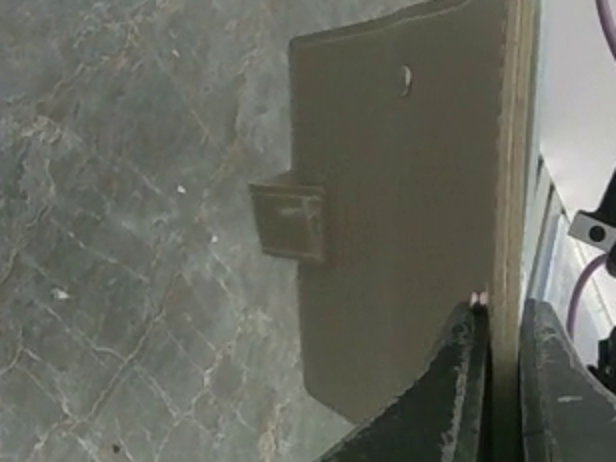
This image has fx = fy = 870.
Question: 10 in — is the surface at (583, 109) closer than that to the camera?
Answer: no

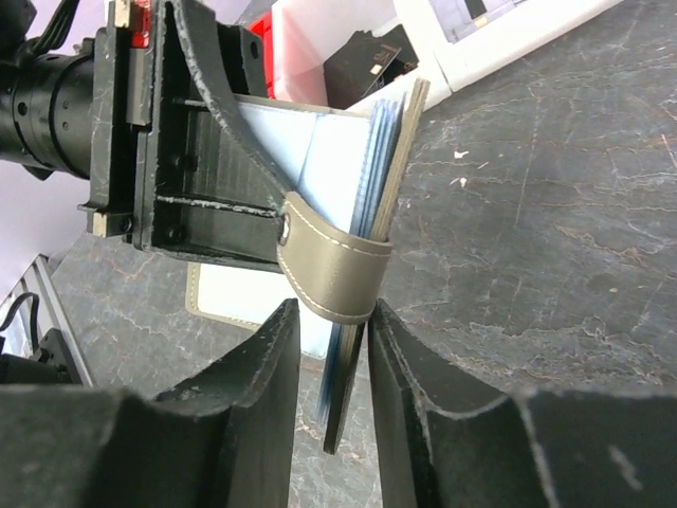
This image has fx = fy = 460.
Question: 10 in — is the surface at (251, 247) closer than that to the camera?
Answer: yes

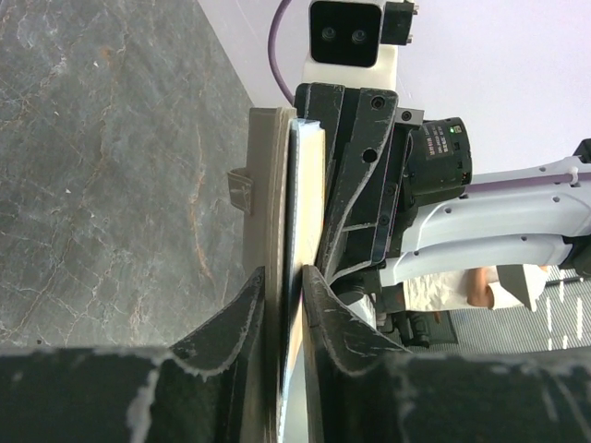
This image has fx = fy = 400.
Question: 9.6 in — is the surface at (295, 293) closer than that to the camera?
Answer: yes

